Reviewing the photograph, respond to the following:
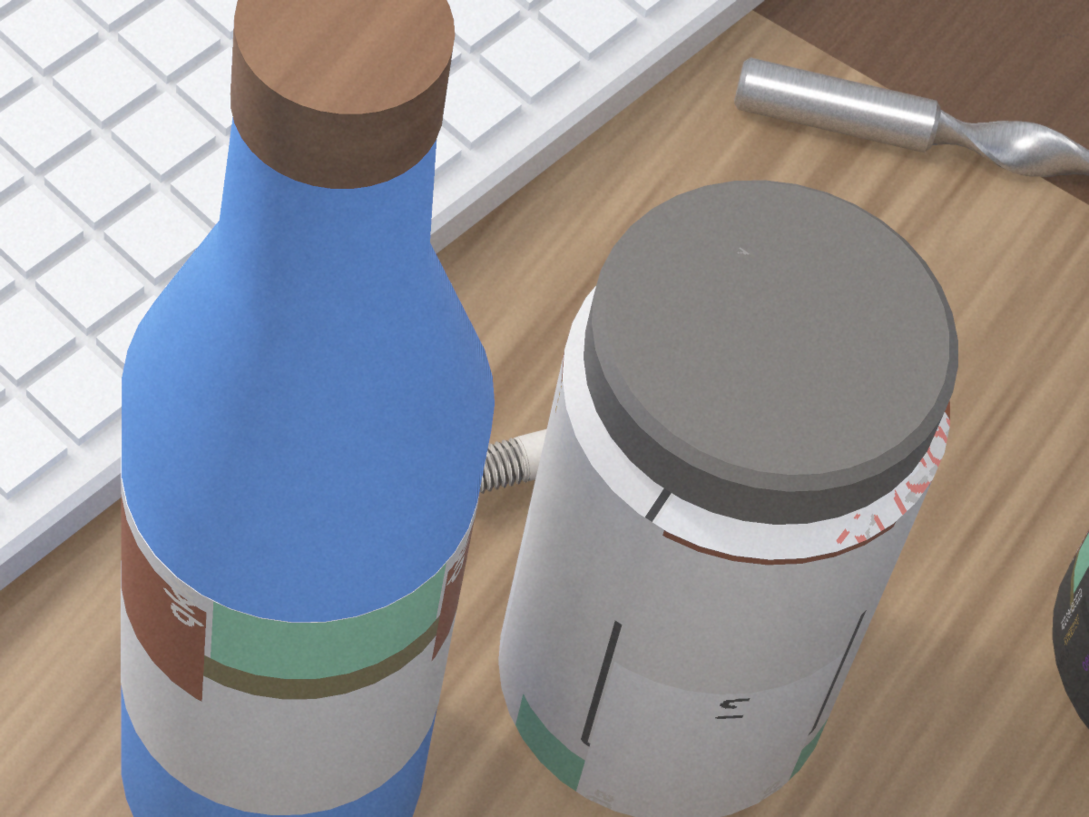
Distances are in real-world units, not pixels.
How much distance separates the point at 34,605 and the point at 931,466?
196mm

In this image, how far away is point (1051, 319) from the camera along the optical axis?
692 mm

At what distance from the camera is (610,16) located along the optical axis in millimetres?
702

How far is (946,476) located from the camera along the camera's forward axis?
667 mm

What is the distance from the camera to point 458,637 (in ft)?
2.075

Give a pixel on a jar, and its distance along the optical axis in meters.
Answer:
(722, 495), 0.510 meters

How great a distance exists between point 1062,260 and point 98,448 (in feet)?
0.736

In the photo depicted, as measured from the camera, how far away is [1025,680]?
64.3cm

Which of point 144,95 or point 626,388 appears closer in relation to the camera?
point 626,388

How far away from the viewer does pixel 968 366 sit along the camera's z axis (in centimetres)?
68.3

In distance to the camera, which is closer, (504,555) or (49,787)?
(49,787)

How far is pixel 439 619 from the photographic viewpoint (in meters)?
0.529

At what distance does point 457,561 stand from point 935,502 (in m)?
0.176

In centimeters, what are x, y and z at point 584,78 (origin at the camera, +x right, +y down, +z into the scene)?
(0.9, -7.4, 69.6)

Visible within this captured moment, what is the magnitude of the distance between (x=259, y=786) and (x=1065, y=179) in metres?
0.264

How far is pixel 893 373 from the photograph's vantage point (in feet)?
1.700

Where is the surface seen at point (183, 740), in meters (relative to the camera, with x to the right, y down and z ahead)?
(-0.064, 0.059, 0.550)
